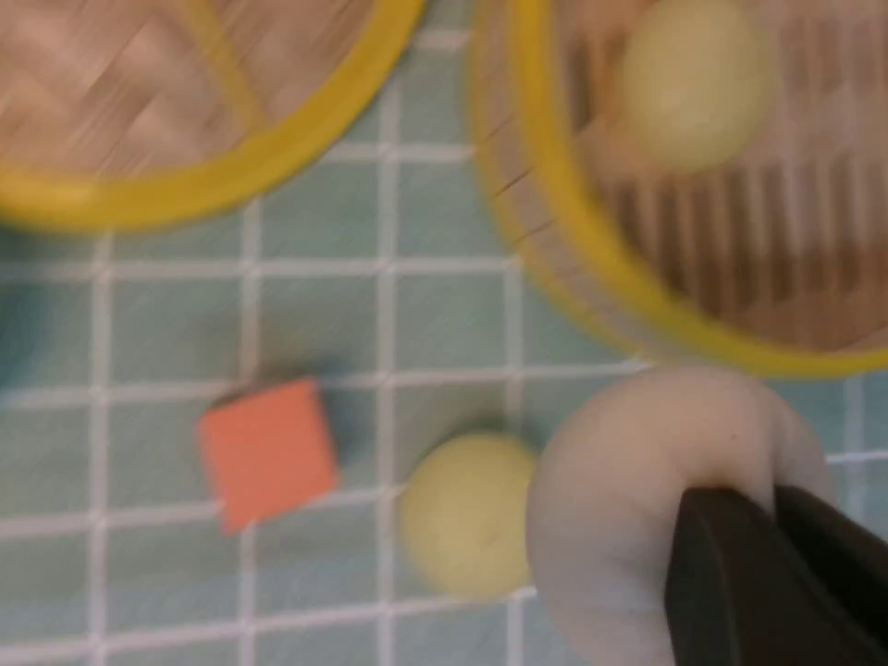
**Question:** From this photo, how wide is the orange cube? In centimeters, please.
**Answer:** 3.8 cm.

**Question:** Depth comparison between the orange cube and the off-white bun seen at 686,428: which is farther?
**Answer:** The orange cube.

